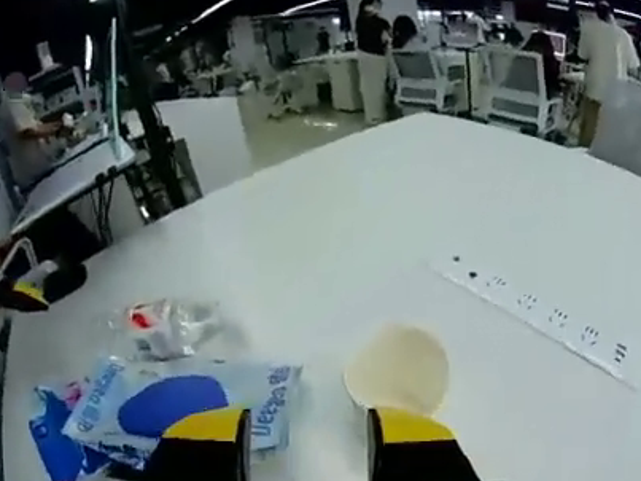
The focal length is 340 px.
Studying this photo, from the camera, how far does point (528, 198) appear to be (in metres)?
0.484

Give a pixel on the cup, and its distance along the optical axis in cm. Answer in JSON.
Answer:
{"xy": [398, 368], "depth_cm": 19.7}

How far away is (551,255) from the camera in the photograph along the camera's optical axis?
362 mm

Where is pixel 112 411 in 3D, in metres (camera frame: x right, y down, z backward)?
(-0.189, 0.155, -0.235)

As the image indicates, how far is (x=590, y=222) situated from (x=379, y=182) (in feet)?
1.246

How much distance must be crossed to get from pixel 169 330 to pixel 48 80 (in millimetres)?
5140

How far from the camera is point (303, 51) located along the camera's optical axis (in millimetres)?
4798

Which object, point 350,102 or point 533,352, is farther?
point 350,102

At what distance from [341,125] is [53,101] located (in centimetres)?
410.8

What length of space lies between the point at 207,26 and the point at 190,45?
0.422 meters

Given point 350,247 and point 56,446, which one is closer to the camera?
point 56,446

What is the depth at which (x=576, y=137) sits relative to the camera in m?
2.068

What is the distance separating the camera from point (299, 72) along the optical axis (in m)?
4.530

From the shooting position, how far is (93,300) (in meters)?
0.427

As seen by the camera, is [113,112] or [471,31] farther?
[471,31]

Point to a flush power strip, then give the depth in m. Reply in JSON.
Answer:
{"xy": [541, 320], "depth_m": 0.287}

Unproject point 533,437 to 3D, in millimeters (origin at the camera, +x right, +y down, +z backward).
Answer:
(172, 151, -193)

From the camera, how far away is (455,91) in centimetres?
291.5

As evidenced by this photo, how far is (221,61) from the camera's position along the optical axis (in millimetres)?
4652
